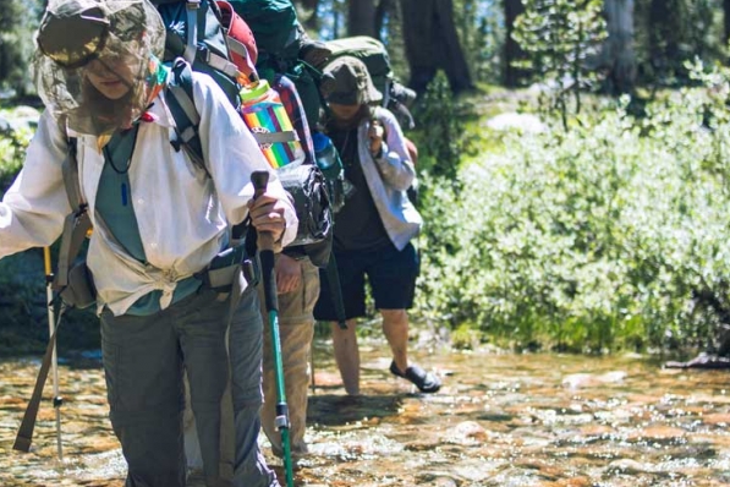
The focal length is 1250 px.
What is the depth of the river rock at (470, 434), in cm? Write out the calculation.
Edges: (443, 436), (490, 435)
Actual size ≈ 25.8 cm
Size in the image = √((490 − 443)² + (436 − 435)²) = 47 px
Depth = focal length × actual size ÷ size in the image = 1250 × 25.8 ÷ 47 = 686.2 cm
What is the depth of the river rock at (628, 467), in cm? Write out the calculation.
Edges: (607, 466), (644, 466)
Actual size ≈ 18.1 cm
Size in the image = 644 − 607 = 37 px
Depth = focal length × actual size ÷ size in the image = 1250 × 18.1 ÷ 37 = 611.5 cm
